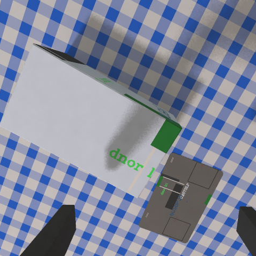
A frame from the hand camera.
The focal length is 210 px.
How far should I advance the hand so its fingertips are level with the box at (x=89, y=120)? 3.6 cm
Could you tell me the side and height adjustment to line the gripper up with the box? 4.2 cm to the left, then 4.6 cm up
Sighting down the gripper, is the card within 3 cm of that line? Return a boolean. False
